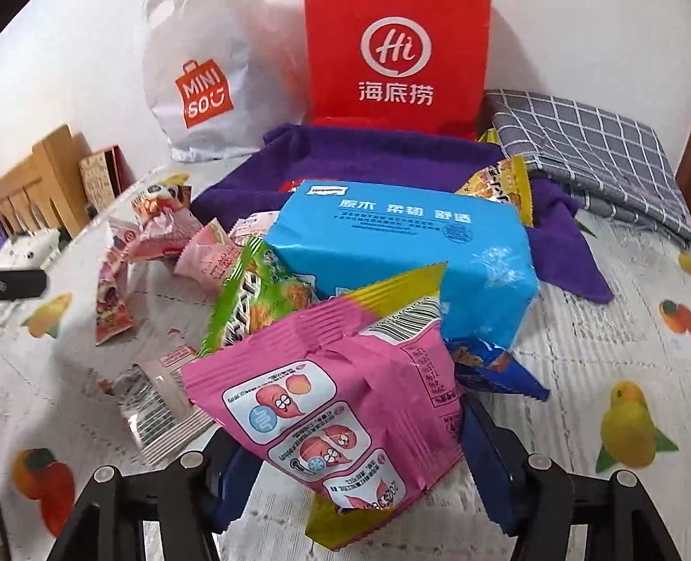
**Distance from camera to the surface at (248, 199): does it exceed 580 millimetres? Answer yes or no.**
no

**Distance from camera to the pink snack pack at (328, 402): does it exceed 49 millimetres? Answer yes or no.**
yes

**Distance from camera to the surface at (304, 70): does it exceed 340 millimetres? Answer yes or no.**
yes

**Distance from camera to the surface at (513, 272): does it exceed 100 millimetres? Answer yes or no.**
yes

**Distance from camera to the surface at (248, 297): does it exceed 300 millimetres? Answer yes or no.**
no

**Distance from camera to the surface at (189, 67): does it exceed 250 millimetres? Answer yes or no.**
yes

